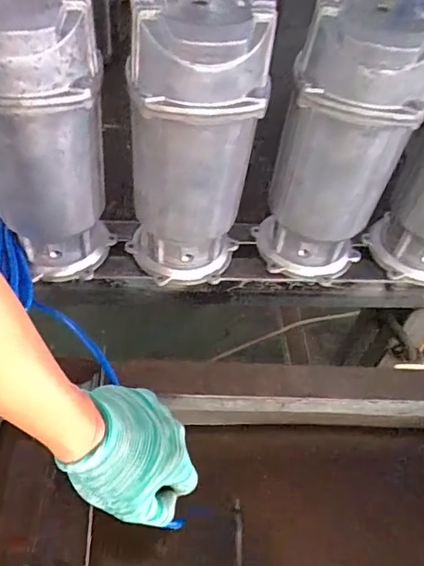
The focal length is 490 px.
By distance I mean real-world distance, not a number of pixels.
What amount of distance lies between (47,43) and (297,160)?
268 mm

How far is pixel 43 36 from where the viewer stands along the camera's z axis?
15.37 inches

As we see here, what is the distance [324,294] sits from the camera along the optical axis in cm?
65.9

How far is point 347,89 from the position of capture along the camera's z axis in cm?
45.6

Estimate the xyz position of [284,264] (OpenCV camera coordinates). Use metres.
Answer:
(0.091, -0.023, 0.636)

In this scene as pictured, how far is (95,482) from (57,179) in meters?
0.278

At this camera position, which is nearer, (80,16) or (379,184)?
(80,16)

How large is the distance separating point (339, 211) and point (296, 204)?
0.047 metres

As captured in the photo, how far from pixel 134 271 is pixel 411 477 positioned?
41.6 centimetres

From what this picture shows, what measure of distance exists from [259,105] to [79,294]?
324 millimetres

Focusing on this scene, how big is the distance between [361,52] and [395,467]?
1.510 feet

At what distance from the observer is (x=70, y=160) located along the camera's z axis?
46.2 centimetres

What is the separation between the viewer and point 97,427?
380 mm

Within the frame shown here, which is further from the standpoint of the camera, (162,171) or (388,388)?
(388,388)

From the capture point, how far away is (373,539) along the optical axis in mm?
604

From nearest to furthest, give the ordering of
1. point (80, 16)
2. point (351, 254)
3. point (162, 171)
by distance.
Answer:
point (80, 16), point (162, 171), point (351, 254)

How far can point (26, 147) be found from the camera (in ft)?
1.462

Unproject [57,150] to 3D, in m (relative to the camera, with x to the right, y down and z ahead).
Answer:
(-0.142, -0.122, 0.450)

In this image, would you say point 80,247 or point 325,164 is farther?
point 80,247

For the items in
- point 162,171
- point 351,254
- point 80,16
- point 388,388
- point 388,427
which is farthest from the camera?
point 351,254

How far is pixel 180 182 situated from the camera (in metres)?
0.492

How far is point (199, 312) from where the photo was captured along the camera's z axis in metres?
0.684

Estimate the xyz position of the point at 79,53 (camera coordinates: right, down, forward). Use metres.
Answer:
(-0.113, -0.193, 0.418)
